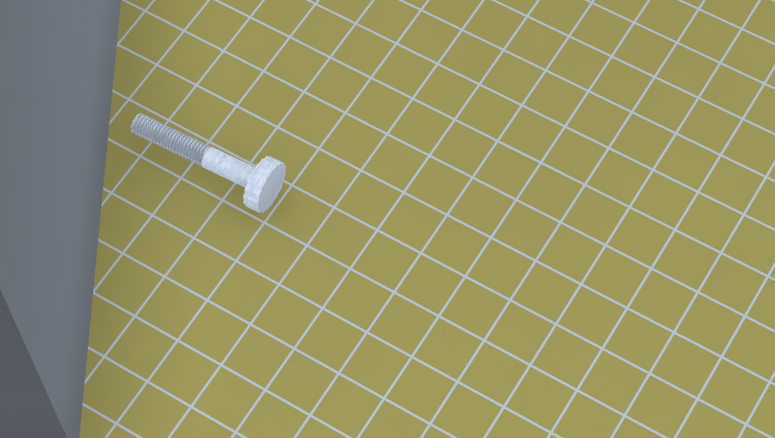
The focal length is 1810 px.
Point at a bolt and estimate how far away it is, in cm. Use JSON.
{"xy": [217, 161], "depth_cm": 62.5}
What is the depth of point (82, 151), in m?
0.598
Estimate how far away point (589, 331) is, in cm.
60.5
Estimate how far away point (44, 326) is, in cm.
53.6
